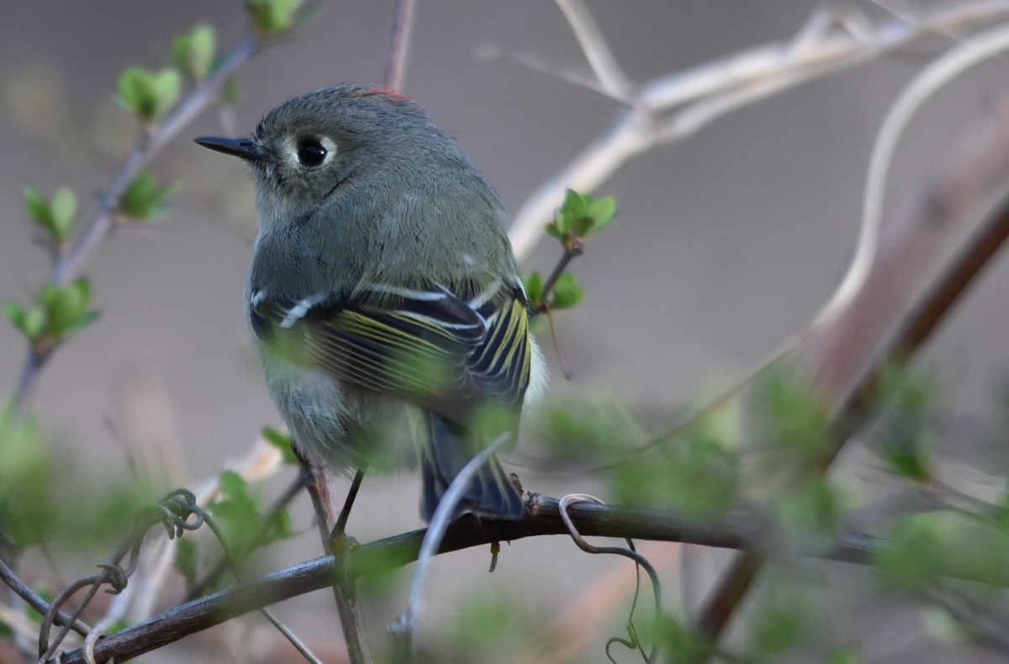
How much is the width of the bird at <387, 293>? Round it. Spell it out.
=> five centimetres
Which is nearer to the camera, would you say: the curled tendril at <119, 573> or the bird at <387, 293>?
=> the curled tendril
